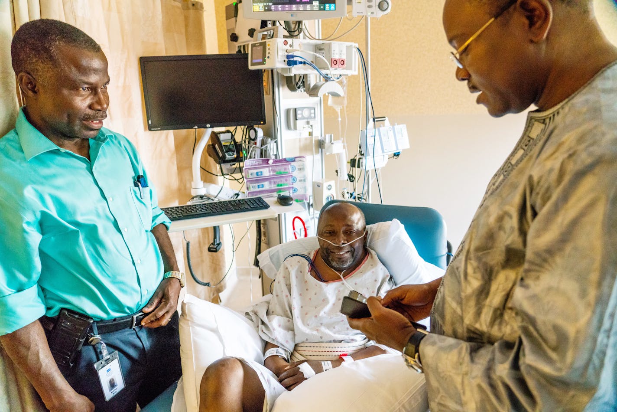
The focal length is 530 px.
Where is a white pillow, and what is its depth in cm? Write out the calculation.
Position in the image: (378, 241)
Opposite edges: (263, 252), (444, 270)
Size in the image = √((444 - 263)² + (270 - 252)²) = 182 px
Actual size ≈ 63.7 cm
Depth = focal length · actual size / size in the image = 530 · 63.7 / 182 = 185.5 cm
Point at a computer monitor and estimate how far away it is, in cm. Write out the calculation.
Position in the image: (201, 92)
Opposite edges: (143, 88), (263, 94)
Size in the image = √((263 - 143)² + (94 - 88)²) = 120 px
Actual size ≈ 48.2 cm
Depth = focal length · actual size / size in the image = 530 · 48.2 / 120 = 212.9 cm
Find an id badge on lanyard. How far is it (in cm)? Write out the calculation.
Position in the image: (108, 369)
Opposite edges: (95, 330), (115, 395)
Size in the image = √((115 - 95)² + (395 - 330)²) = 68 px
Actual size ≈ 18.3 cm
Depth = focal length · actual size / size in the image = 530 · 18.3 / 68 = 142.6 cm
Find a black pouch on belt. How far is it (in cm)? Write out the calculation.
Position in the image: (68, 336)
Opposite edges: (58, 364), (76, 312)
Size in the image = √((76 - 58)² + (364 - 312)²) = 55 px
Actual size ≈ 14.1 cm
Depth = focal length · actual size / size in the image = 530 · 14.1 / 55 = 135.9 cm
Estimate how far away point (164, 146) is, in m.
2.235
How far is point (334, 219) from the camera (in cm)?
182.0
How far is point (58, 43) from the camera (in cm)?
132.1
